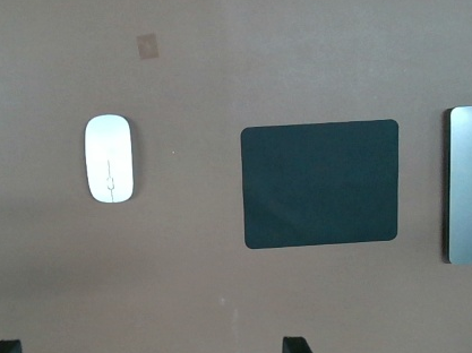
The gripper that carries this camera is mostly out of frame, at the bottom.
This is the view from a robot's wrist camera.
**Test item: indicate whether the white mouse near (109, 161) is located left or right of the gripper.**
left

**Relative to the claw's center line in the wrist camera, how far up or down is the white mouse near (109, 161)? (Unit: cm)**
5.2 up

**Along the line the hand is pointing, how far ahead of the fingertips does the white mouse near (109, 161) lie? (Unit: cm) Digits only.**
40.2

